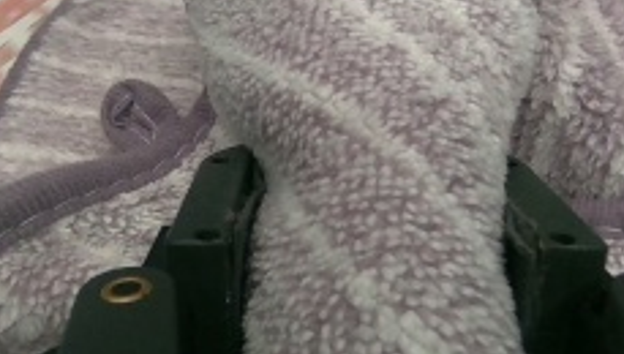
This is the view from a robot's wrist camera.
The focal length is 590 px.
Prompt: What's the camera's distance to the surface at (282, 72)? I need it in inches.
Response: I'd estimate 3.5 inches.

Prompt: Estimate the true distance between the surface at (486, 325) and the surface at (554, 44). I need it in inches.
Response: Somewhere around 2.8 inches.

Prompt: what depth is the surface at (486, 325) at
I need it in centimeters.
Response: 7.0 centimeters from the camera.

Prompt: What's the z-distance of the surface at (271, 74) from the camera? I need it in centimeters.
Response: Maybe 9.0 centimeters.

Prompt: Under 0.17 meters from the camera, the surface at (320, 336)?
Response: Yep

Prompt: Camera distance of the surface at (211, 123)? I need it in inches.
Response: The camera is 4.8 inches from the surface at (211, 123).

